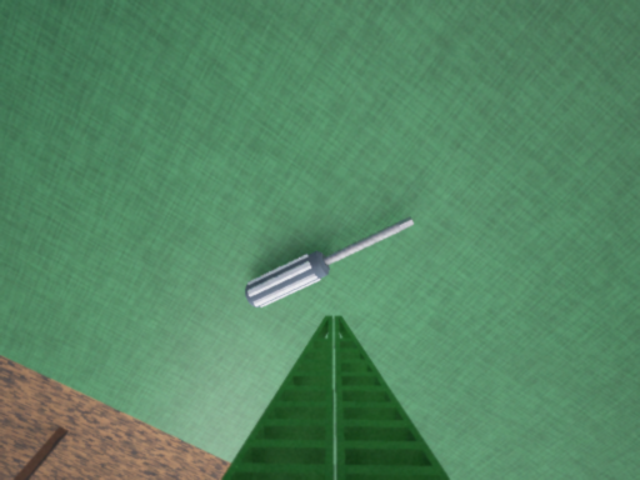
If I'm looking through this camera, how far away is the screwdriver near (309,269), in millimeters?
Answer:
245 mm
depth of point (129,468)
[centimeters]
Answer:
145.5 cm
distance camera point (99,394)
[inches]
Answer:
12.6 in
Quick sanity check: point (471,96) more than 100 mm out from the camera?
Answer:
Yep
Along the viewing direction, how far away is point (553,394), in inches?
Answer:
12.2 in
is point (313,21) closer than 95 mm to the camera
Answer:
Nope
